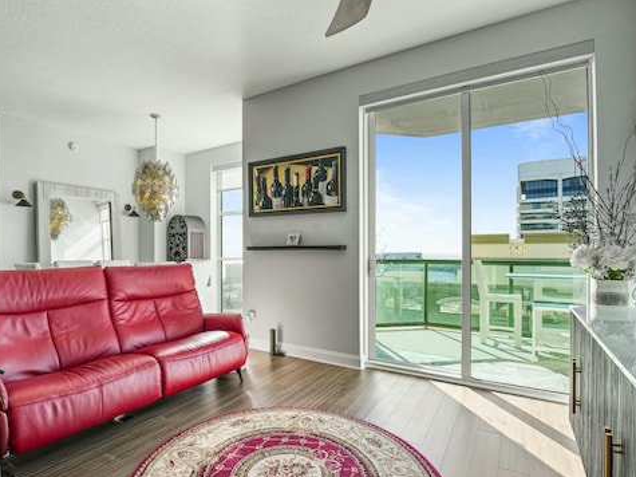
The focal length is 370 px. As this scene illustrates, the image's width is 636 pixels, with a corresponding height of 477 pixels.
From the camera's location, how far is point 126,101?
4.26m

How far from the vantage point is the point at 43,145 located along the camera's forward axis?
4.90 meters

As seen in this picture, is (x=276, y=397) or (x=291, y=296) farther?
(x=291, y=296)

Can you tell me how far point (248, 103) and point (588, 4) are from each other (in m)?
3.06

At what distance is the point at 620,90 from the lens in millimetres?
2693

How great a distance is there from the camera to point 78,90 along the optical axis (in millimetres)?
3914

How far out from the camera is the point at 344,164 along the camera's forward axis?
3689mm

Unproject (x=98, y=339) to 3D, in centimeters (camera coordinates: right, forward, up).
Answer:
(-156, 249, -72)

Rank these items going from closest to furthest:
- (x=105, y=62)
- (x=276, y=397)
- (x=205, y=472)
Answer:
1. (x=205, y=472)
2. (x=276, y=397)
3. (x=105, y=62)

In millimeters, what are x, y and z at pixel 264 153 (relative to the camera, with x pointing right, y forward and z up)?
(-623, 4211, 953)

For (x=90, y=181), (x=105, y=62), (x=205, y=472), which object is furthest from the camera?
(x=90, y=181)

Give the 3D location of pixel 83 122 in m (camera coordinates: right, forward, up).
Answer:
(-3.22, 4.89, 1.58)

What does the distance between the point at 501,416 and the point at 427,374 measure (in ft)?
2.62

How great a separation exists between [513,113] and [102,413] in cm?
362

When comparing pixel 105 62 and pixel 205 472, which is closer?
pixel 205 472

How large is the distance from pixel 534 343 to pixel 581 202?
1.10 metres

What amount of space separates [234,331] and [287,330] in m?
0.91

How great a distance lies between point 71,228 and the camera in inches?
203

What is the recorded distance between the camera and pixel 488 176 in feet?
10.6

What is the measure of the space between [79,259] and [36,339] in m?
3.51

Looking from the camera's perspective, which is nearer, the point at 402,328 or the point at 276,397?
the point at 276,397

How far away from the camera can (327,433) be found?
223 centimetres

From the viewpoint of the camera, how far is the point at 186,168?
653 centimetres
